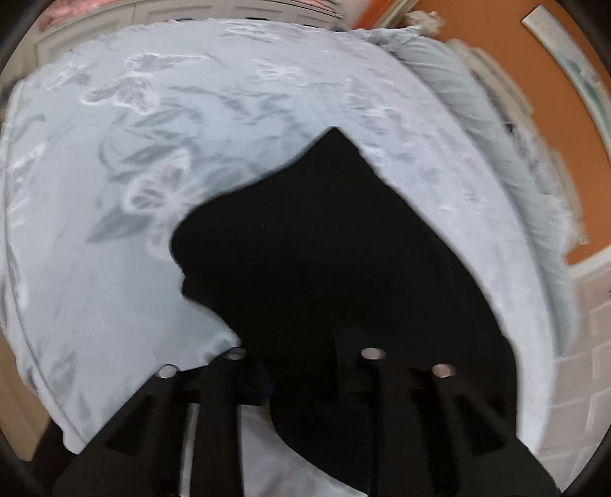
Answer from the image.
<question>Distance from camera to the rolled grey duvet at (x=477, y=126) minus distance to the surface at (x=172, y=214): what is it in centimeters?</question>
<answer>48.7 cm more distance.</answer>
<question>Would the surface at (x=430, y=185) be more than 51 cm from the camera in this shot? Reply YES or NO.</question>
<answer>NO.</answer>
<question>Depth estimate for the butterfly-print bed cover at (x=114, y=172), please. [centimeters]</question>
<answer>Its depth is about 11.1 cm.</answer>
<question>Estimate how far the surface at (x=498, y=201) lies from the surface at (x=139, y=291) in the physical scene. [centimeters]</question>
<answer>~75.0 cm</answer>
